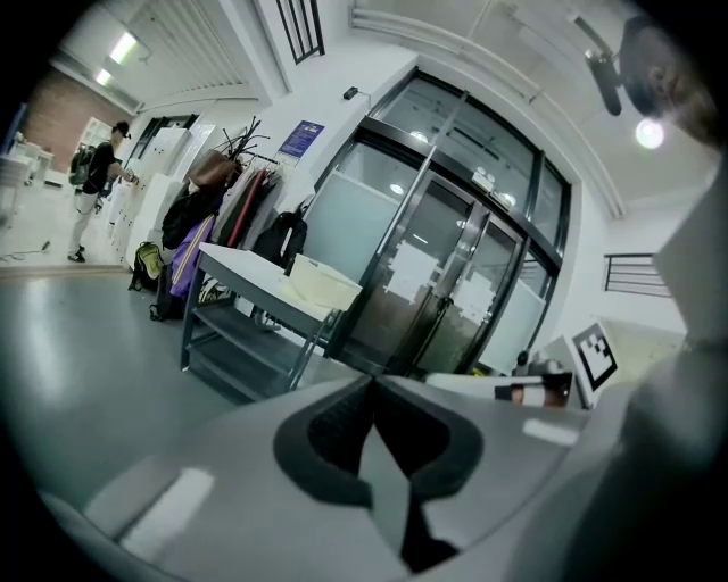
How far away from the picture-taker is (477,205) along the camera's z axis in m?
1.75

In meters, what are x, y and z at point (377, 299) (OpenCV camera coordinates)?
(0.085, 0.095, 1.843)

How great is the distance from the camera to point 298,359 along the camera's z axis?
0.70m

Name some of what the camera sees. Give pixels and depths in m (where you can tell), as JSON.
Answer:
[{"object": "cream tub", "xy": [323, 283], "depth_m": 0.713}, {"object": "coat rack", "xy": [233, 172]}]

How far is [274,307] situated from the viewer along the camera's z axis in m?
0.65

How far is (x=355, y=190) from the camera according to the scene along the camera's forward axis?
5.822ft

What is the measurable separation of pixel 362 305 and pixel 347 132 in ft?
6.48

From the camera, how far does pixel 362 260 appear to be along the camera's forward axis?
1.84m

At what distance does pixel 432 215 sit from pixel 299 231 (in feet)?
4.73

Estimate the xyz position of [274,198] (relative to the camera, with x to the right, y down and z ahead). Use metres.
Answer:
(-0.735, -0.721, 1.140)

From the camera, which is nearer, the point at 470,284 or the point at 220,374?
the point at 220,374

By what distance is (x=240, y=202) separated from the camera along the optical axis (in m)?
1.05

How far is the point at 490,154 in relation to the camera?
1948mm

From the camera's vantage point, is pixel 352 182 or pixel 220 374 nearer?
pixel 220 374

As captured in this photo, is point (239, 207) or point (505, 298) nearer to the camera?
point (239, 207)

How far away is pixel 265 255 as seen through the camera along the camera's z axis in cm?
108.1

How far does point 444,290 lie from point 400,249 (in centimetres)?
67.2

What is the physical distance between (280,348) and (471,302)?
2.02m
